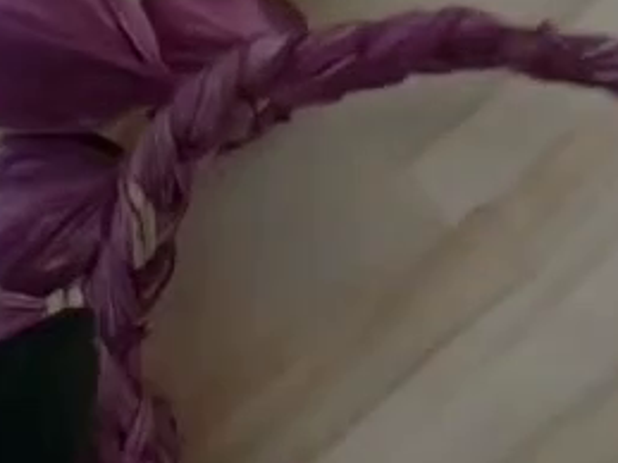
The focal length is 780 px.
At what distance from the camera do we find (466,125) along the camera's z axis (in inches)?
9.00

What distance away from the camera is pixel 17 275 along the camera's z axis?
180 millimetres

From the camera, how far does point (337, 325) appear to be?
0.224 m

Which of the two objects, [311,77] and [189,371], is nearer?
[311,77]

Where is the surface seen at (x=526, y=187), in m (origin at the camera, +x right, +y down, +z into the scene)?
(0.064, -0.013, 0.228)

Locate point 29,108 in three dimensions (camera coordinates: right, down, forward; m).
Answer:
(-0.066, -0.029, 0.184)

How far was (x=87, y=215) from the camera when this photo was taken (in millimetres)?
180

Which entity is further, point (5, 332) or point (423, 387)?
point (423, 387)

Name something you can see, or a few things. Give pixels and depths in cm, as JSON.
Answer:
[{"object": "braided stem", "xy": [258, 84], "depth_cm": 17.3}]

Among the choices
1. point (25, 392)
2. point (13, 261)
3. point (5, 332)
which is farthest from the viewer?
point (13, 261)

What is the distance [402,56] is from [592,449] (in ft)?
0.433

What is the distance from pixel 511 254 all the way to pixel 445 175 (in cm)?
3.0

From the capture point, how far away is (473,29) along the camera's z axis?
0.170 metres

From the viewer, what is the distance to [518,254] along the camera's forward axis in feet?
0.745

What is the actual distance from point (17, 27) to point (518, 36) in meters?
0.112

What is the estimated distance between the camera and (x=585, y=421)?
8.88 inches

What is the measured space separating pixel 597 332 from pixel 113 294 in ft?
0.462

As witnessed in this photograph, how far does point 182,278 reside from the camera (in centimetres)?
22.3
